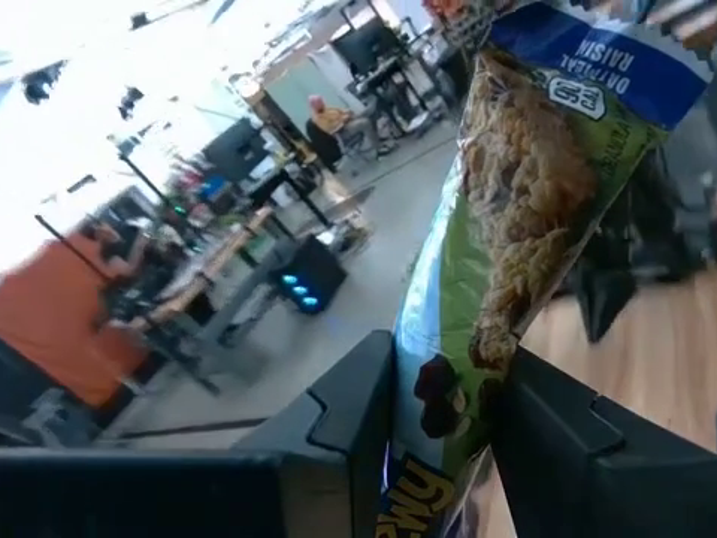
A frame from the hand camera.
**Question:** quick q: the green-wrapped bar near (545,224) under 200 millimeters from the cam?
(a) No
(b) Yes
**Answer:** (b)

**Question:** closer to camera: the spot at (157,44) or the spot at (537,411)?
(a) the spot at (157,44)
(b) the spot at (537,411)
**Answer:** (b)

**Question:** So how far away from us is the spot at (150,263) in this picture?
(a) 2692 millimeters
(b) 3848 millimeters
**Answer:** (b)

